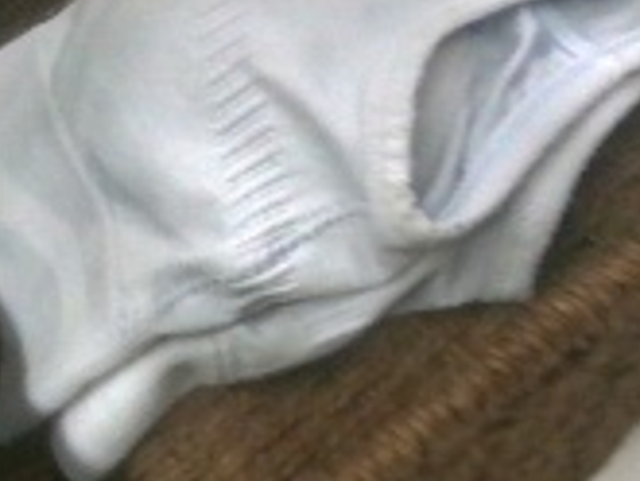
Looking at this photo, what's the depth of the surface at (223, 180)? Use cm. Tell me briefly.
Close to 22.6 centimeters.
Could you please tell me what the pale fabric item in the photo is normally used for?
Wearing as clothing
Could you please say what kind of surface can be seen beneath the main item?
A brown, woven-looking surface
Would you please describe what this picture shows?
A slightly blurry close-up shows a white garment with a row of small gathers or slits, lying on a brown, woven-looking surface.
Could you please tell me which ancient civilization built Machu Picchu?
The Inca
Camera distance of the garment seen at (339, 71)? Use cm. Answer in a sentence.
I'd say 21.8 centimeters.
